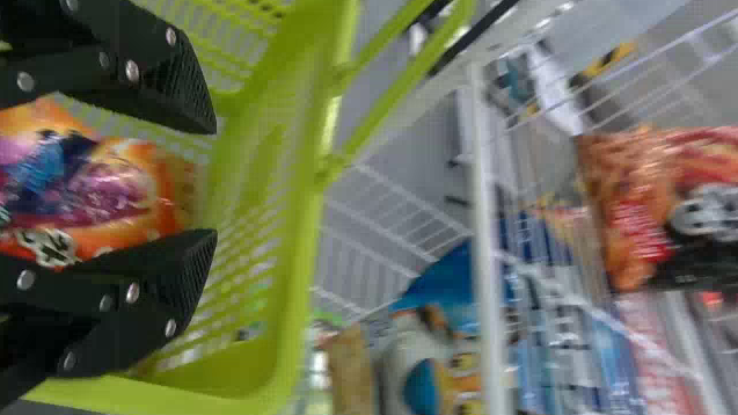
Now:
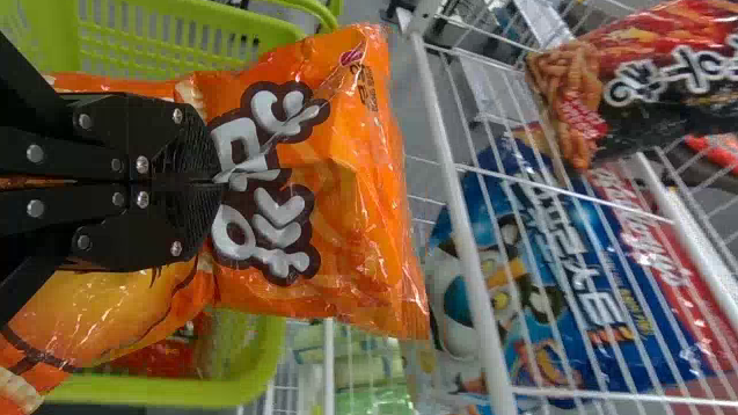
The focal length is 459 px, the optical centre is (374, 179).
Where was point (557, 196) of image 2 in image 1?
[577, 307]
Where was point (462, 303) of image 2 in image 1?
[425, 395]
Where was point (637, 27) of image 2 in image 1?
[730, 145]
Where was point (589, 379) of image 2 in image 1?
out of view
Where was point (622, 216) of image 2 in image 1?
[642, 354]
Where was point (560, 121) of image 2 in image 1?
[611, 224]
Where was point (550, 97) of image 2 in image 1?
[603, 192]
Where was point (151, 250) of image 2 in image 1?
on the gripper
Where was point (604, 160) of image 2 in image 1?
[649, 289]
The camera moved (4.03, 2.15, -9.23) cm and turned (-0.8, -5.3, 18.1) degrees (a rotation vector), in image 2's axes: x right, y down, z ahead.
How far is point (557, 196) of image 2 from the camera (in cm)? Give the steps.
Match in image 1: (577, 307)
Lens distortion: small
With the camera's turn undone = (577, 307) rotated by (0.8, 5.3, -18.1) degrees = (660, 227)
Disparity in x = 660 - 557 = 103 px
Pixels from centre = 660 - 374 = 286 px
Depth = (focal length * move right - pixels from centre * move ahead) / disparity = (459 * 4.03 - 286 * (-9.23)) / 103 = (1849.77 - (-2639.78)) / 103 = 4489.55 / 103 = 43.6 cm
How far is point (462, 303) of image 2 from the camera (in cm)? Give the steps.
Match in image 1: (425, 395)
Lens distortion: small
With the camera's turn undone = (425, 395) rotated by (0.8, 5.3, -18.1) degrees = (532, 358)
Disparity in x = 532 - 462 = 70 px
Pixels from centre = 532 - 374 = 158 px
Depth = (focal length * move right - pixels from centre * move ahead) / disparity = (459 * 4.03 - 158 * (-9.23)) / 70 = (1849.77 - (-1458.34)) / 70 = 3308.11 / 70 = 47.3 cm
